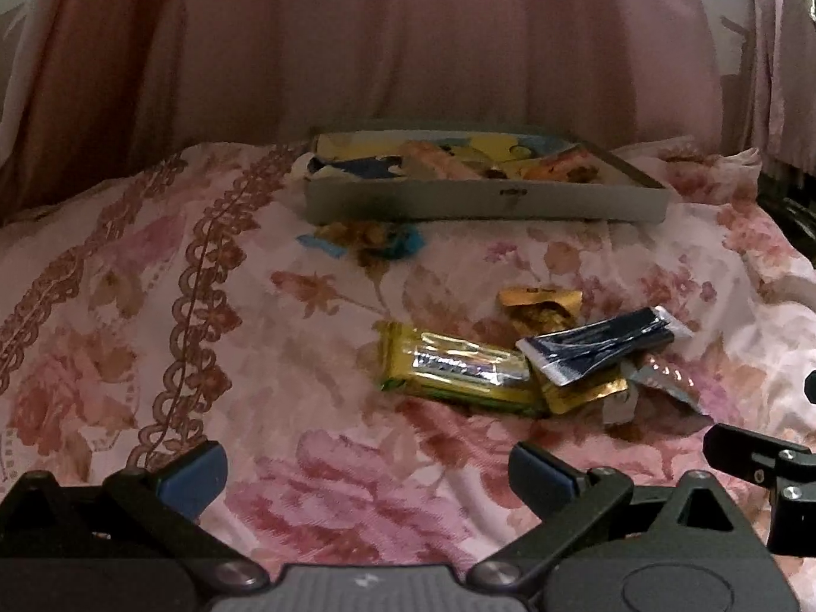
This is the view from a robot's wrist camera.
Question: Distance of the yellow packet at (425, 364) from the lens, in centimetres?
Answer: about 26.9 centimetres

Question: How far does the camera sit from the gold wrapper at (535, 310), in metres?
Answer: about 0.300 metres

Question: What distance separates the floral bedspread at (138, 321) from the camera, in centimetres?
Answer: about 29.0 centimetres

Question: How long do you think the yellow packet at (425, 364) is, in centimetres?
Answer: about 10.3 centimetres

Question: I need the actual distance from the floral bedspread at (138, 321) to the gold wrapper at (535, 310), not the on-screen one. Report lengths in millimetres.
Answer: about 286 millimetres

